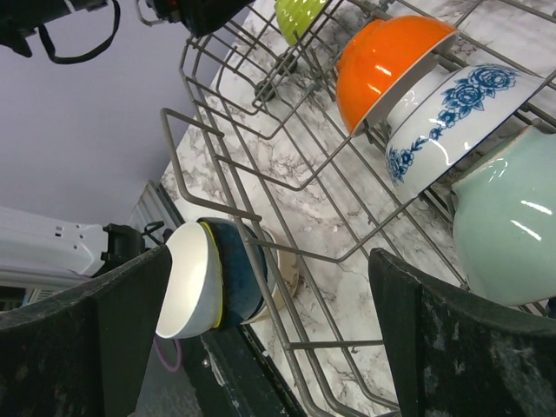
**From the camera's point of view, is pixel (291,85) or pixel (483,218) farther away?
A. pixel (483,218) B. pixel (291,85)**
B

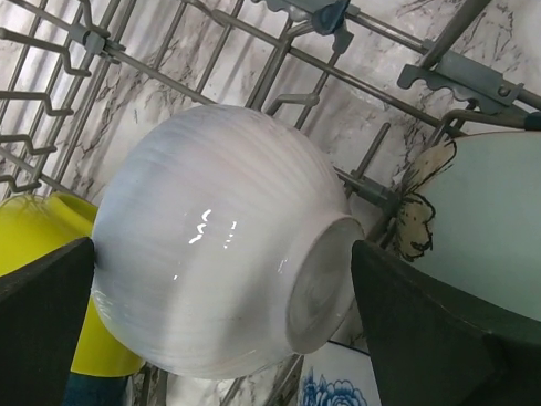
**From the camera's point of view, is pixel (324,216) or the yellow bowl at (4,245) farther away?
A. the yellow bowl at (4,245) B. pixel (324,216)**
A

